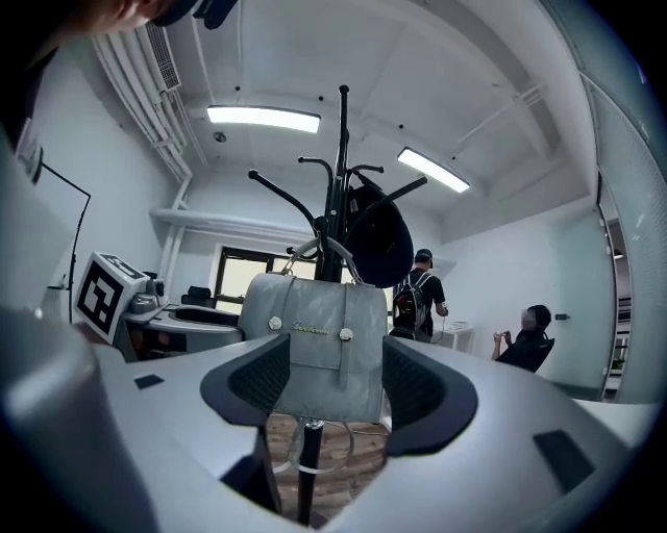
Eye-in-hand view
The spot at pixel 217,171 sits 2.2 m from the camera.
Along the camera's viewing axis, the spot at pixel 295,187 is 2.5 m out.
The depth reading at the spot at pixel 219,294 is 2.4 m.
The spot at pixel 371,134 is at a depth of 1.6 m.
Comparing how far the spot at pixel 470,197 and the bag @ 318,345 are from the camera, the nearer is the bag @ 318,345.
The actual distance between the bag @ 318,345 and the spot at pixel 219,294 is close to 3.0 m.
